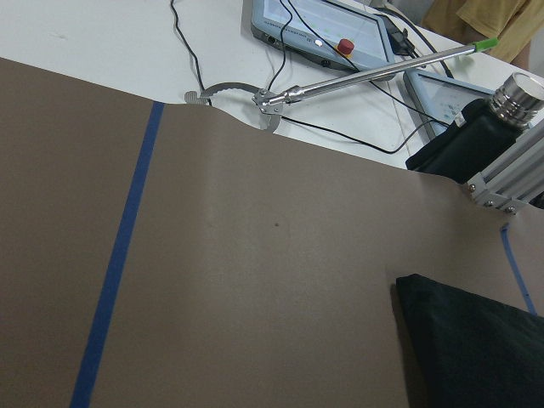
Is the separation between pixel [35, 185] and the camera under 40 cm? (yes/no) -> yes
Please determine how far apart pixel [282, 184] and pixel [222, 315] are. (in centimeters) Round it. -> Around 14 cm, point to point.
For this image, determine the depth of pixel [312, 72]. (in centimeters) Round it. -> That's 71 cm.
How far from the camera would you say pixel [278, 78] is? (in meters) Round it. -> I'd say 0.67 m.
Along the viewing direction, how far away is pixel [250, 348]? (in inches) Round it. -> Its depth is about 11 in.
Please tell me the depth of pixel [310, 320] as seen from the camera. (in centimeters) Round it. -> Somewhere near 31 cm.
